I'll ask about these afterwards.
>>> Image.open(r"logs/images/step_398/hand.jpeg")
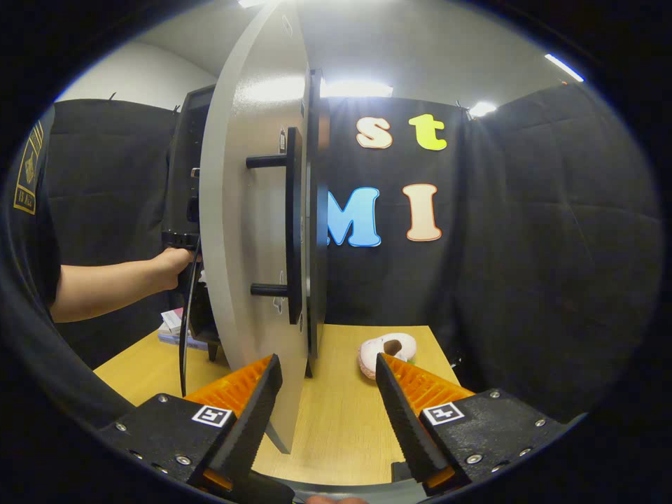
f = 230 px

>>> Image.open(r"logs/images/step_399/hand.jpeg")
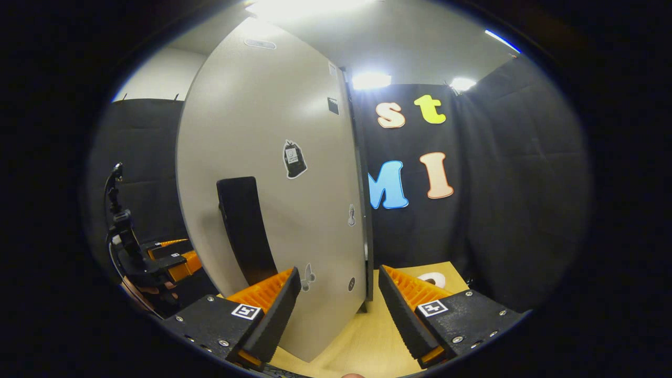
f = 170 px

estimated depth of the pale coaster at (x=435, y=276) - 47 cm
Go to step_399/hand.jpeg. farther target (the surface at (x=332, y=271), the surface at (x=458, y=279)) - The surface at (x=458, y=279)
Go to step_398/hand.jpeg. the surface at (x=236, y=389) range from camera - 9 cm
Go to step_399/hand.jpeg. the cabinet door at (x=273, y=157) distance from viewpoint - 17 cm
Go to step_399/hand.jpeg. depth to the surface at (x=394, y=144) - 95 cm
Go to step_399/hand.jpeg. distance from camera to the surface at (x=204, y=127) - 9 cm
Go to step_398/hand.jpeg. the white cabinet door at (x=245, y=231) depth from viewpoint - 13 cm
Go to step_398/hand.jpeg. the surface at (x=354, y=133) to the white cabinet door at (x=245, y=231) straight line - 114 cm
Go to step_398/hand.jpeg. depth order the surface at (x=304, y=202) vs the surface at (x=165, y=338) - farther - The surface at (x=165, y=338)
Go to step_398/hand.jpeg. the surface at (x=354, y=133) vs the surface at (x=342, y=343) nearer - The surface at (x=342, y=343)
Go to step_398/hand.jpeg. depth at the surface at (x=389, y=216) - 98 cm
